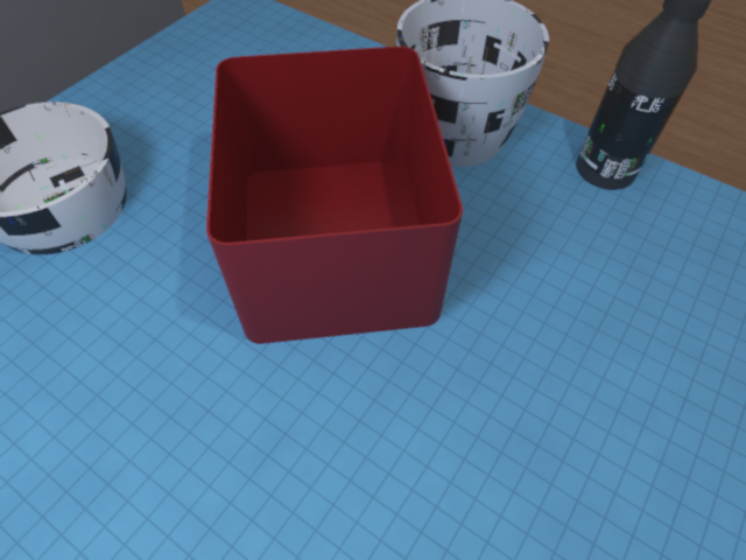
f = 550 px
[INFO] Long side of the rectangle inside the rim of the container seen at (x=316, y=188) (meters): 0.19
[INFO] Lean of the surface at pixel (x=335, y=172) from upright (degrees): 89
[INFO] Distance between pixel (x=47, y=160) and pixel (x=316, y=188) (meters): 0.26
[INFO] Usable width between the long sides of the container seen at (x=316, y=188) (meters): 0.15
